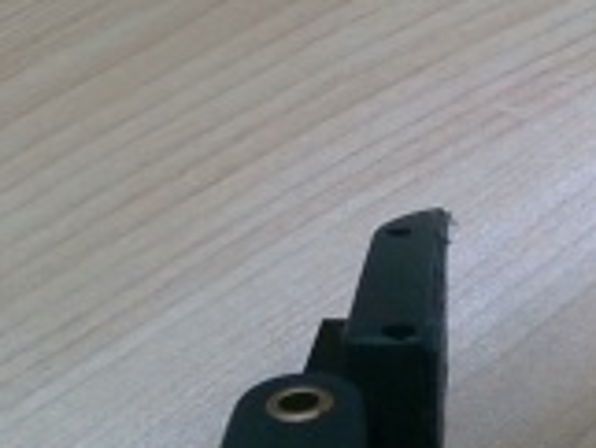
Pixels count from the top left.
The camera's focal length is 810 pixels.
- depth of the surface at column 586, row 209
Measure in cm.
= 15.6
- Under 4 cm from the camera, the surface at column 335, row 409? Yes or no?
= No.
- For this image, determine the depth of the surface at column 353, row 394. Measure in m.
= 0.073
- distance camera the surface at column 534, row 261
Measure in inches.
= 6.0
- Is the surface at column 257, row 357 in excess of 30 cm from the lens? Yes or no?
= No.
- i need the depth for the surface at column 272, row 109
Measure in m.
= 0.182
